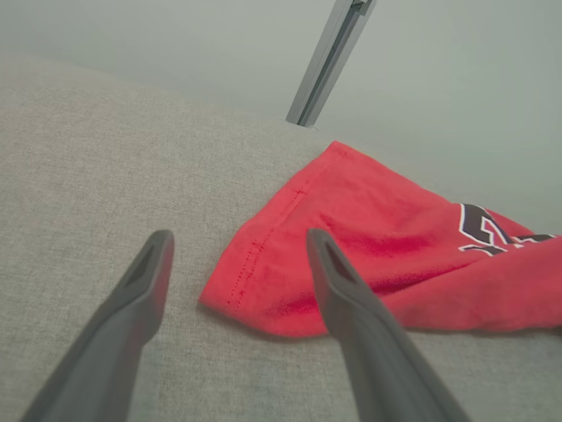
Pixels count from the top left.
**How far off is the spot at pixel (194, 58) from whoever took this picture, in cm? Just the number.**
55.8

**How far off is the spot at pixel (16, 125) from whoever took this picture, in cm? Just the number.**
20.3

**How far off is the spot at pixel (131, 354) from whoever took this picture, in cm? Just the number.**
7.1

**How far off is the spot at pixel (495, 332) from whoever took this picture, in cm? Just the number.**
23.0

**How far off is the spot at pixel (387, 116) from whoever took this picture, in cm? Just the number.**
73.0

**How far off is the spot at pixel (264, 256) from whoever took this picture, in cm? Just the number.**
17.4

